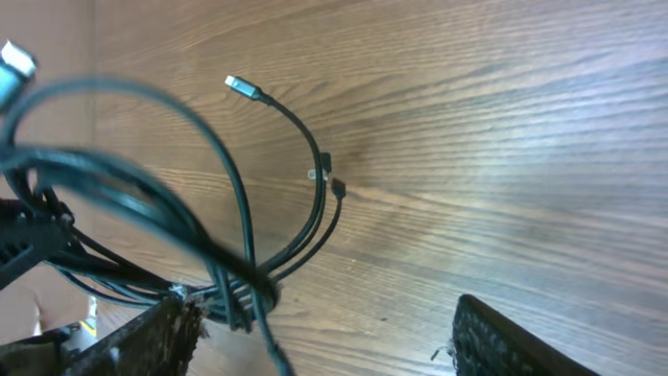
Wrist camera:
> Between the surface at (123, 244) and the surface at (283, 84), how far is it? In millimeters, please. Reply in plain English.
The direct distance between the surface at (283, 84) and the surface at (123, 244) works out to 533 mm.
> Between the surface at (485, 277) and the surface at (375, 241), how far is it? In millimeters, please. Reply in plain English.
The direct distance between the surface at (375, 241) and the surface at (485, 277) works out to 114 mm.
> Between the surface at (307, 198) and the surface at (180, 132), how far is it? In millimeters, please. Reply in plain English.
The direct distance between the surface at (180, 132) and the surface at (307, 198) works out to 297 mm.
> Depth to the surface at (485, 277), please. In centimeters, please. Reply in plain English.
The surface at (485, 277) lies at roughly 30.5 cm from the camera.
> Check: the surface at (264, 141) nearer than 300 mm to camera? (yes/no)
No.
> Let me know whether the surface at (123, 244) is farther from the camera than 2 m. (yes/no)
No.
